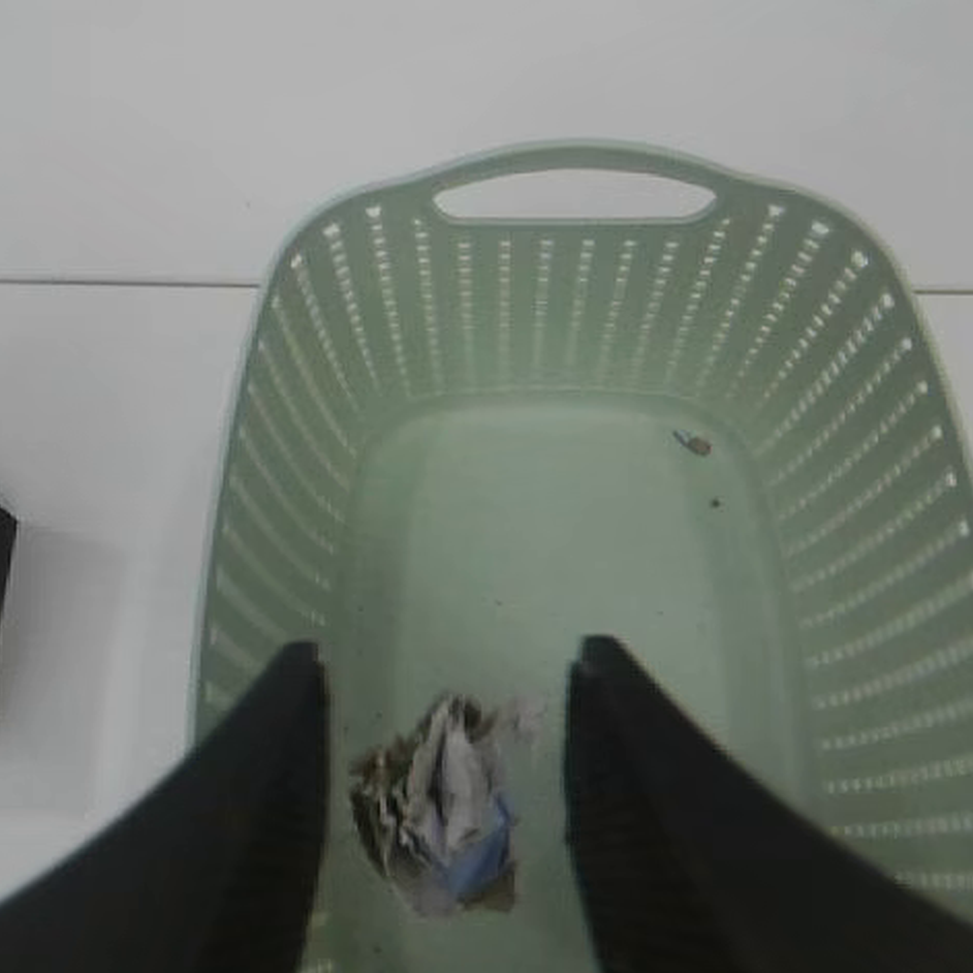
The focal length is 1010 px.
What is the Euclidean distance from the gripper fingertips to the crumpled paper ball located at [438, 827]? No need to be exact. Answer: 15 centimetres.
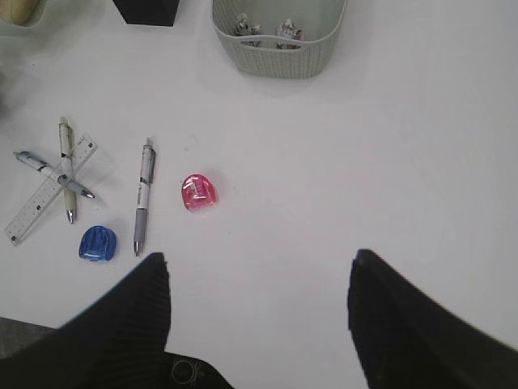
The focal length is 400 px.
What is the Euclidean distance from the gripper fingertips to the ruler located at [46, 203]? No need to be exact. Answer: 45 centimetres.
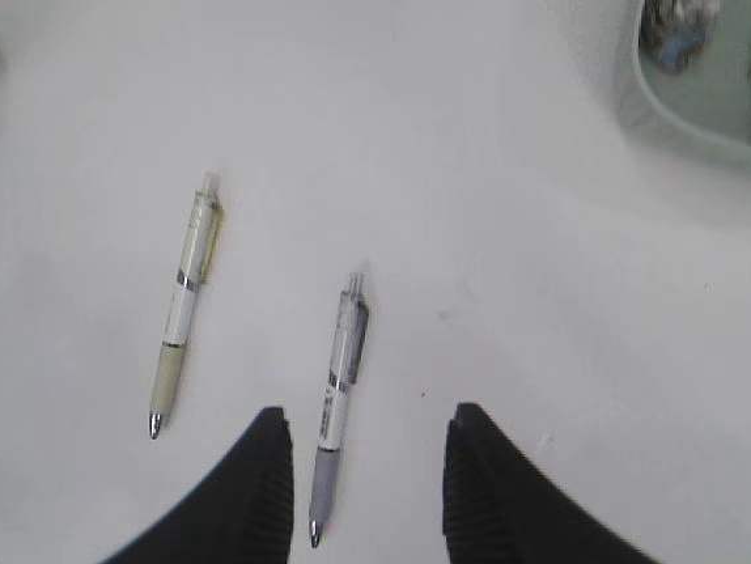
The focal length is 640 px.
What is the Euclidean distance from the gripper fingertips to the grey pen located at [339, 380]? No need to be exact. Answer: 21 centimetres.
